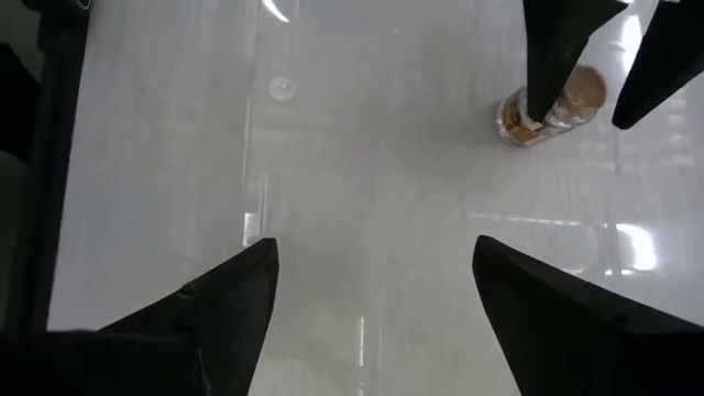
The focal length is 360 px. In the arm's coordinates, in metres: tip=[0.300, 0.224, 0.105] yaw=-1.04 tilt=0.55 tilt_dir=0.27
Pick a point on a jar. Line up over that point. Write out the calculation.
Jar: pixel (569, 111)
Spot straight below the gripper: (337, 256)
Offset right in the picture ≈ 0.131 m
Offset up in the picture ≈ 0.084 m
Picture right, in the arm's axes = (cos(yaw), sin(yaw)) = (cos(-1.04), sin(-1.04)) = (0.506, -0.862)
Picture up, in the arm's axes = (-sin(yaw), cos(yaw)) = (0.862, 0.506)
Move = offset right × picture right + offset up × picture up = 0.131 × (0.506, -0.862) + 0.084 × (0.862, 0.506) = (0.139, -0.070) m
Goal = tip + move = (0.300, 0.224) + (0.139, -0.070) = (0.439, 0.154) m
Distance to move = √(0.139² + (-0.070)²) = 0.156 m
Lined up already (within 0.02 m)? 0.156 ≥ 0.02, so no
